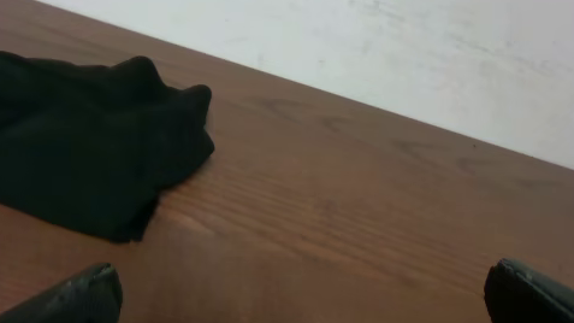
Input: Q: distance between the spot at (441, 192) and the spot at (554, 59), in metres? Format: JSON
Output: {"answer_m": 0.295}
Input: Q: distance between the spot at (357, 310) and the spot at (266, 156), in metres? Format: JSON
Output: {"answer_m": 0.190}
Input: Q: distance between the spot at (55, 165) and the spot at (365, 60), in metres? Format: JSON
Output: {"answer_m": 0.434}
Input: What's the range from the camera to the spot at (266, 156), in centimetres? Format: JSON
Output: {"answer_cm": 42.6}
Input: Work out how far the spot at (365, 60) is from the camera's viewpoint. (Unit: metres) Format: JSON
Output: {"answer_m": 0.580}
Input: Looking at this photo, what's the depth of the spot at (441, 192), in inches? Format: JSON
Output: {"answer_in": 18.4}
